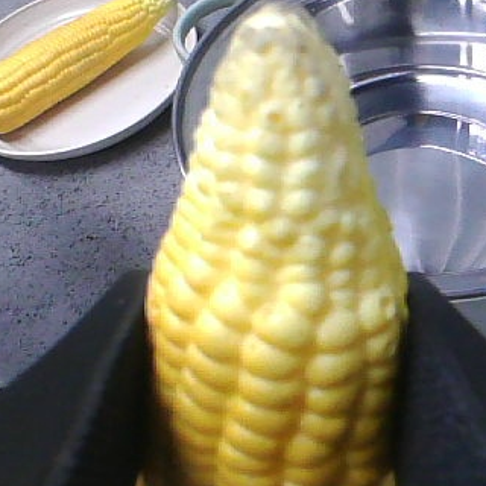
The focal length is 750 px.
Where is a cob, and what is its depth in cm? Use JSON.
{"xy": [274, 307], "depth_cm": 8.9}
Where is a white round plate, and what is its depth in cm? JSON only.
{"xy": [126, 97], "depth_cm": 57.4}
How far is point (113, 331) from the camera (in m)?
0.093
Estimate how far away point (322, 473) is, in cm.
9.4
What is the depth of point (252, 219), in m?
0.089
